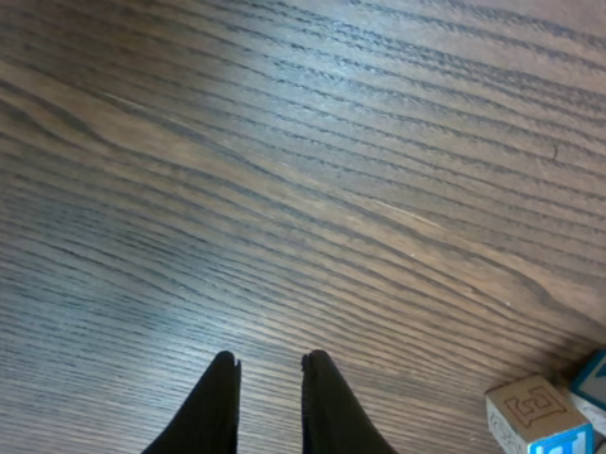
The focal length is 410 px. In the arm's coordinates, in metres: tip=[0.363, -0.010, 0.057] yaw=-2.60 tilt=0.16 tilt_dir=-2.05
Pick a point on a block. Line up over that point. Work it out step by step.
Block: at (537, 424)
Spot straight below the gripper: (239, 255)
Offset right in the picture ≈ 0.130 m
Offset up in the picture ≈ -0.079 m
Picture right, in the arm's axes = (cos(yaw), sin(yaw)) = (cos(-2.60), sin(-2.60)) = (-0.857, -0.516)
Picture up, in the arm's axes = (-sin(yaw), cos(yaw)) = (0.516, -0.857)
Move = offset right × picture right + offset up × picture up = 0.130 × (-0.857, -0.516) + (-0.079) × (0.516, -0.857) = (-0.152, 0.001) m
New position = tip + move = (0.363, -0.010) + (-0.152, 0.001) = (0.211, -0.009) m
Distance to move = √((-0.152)² + 0.001²) = 0.152 m
Lined up before the move (within 0.02 m)? 0.152 ≥ 0.02, so no
